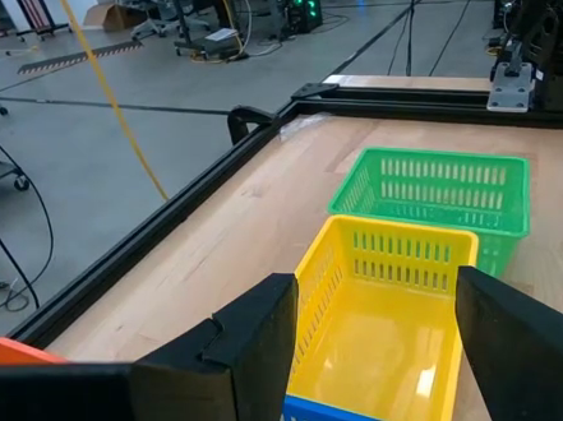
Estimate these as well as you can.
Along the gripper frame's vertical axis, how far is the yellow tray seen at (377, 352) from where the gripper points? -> down by 136 mm
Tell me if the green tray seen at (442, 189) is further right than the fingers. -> yes
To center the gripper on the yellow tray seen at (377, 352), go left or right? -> right
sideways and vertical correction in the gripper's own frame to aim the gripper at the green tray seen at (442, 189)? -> right by 91 mm and down by 64 mm
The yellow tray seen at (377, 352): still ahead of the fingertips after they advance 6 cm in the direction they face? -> yes
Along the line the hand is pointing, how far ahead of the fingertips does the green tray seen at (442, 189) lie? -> 286 mm
